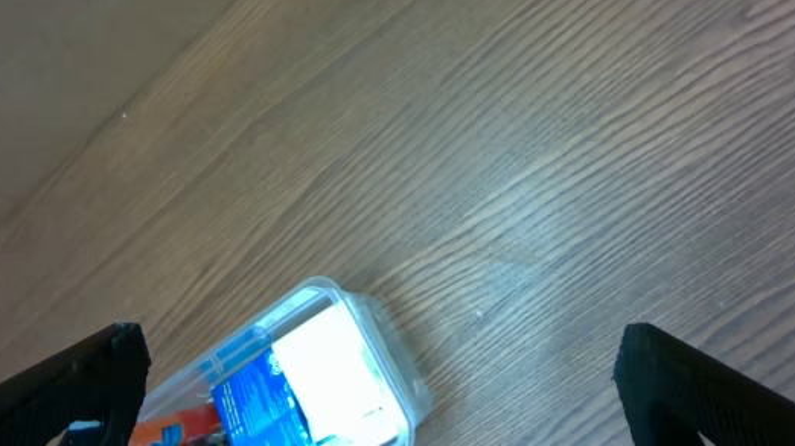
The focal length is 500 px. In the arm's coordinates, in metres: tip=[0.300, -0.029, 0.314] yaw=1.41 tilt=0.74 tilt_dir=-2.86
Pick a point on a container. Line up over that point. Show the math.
Container: at (185, 391)
Where the gripper would land: (526, 301)
Offset right in the picture ≈ -0.288 m
Offset up in the picture ≈ -0.082 m
Picture right, in the arm's axes = (cos(yaw), sin(yaw)) = (cos(1.41), sin(1.41)) = (0.160, 0.987)
Picture up, in the arm's axes = (-sin(yaw), cos(yaw)) = (-0.987, 0.160)
Move = offset right × picture right + offset up × picture up = -0.288 × (0.160, 0.987) + (-0.082) × (-0.987, 0.160) = (0.035, -0.297) m
Target = tip + move = (0.300, -0.029) + (0.035, -0.297) = (0.335, -0.326) m
Distance to move = √(0.035² + (-0.297)²) = 0.299 m
Already lined up (within 0.02 m)? 0.299 ≥ 0.02, so no
